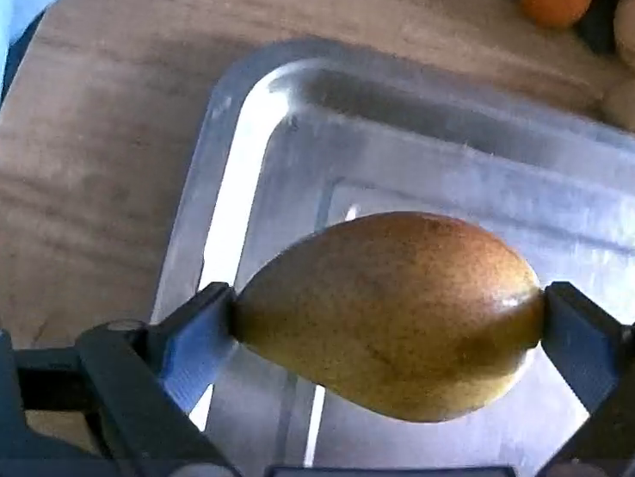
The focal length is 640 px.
### From what you can see, is the pear too wide to fit between fingers opened to 5 in? (Y/N)
N.

### What depth direction, closer to the camera or farther from it, takes the pear to the metal tray at (x=245, y=145)?
Farther.

### Horizontally in the photo, is the path from the pear to the metal tray at (x=245, y=145) to the right or to the left?
Left.

### To get the metal tray at (x=245, y=145) to the pear, which way does it have to go in the frame: down or up?
Down.

